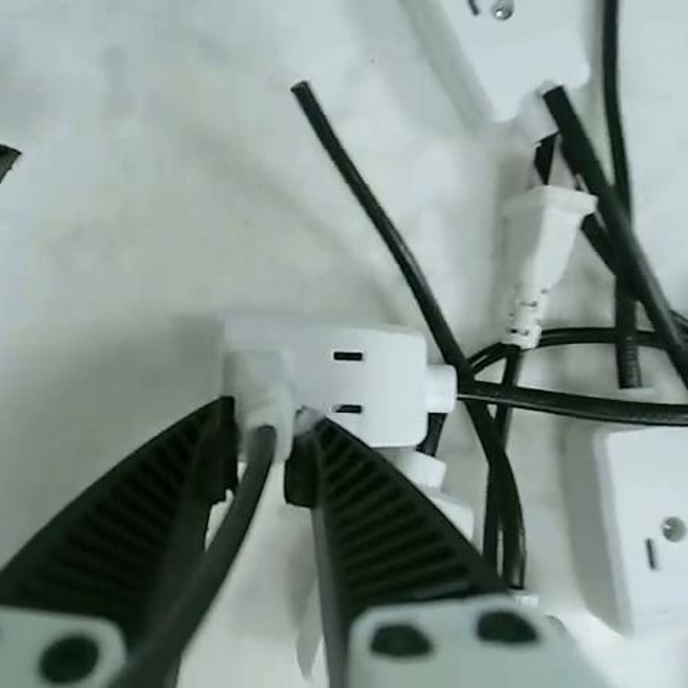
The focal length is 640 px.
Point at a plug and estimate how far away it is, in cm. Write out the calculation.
Pixel: (645, 488)
Edge pixels: (633, 428), (667, 623)
Span in the image = √((667 − 633)² + (623 − 428)²) = 198 px
Real span ≈ 4.3 cm
Distance = focal length × real span ÷ span in the image = 640 × 4.3 ÷ 198 = 13.9 cm
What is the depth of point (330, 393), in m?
0.147
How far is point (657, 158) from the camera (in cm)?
17.3
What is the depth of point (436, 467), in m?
0.156
